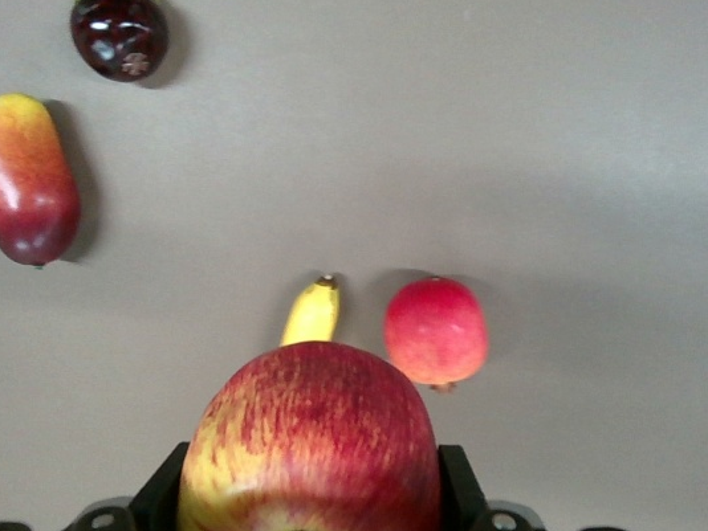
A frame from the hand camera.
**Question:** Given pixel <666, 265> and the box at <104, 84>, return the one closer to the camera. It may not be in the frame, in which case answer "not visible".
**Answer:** not visible

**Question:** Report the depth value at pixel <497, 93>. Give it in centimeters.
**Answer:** In this image, the depth of pixel <497, 93> is roughly 37.6 cm.

